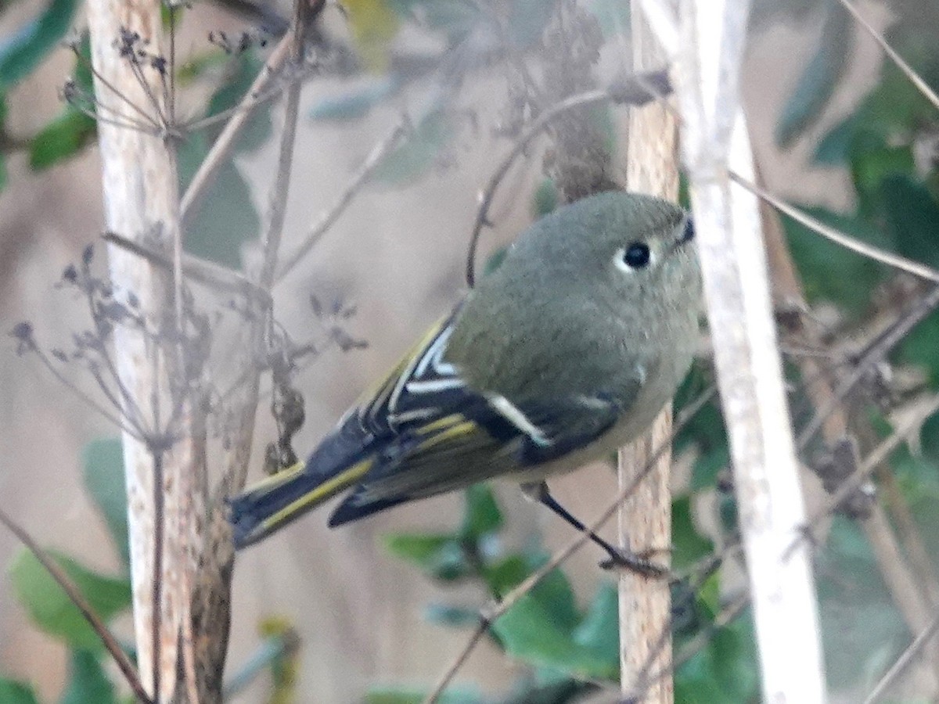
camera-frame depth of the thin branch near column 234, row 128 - 367 mm
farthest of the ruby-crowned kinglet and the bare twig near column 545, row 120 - The ruby-crowned kinglet
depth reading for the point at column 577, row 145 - 376 mm
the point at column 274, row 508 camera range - 368 mm
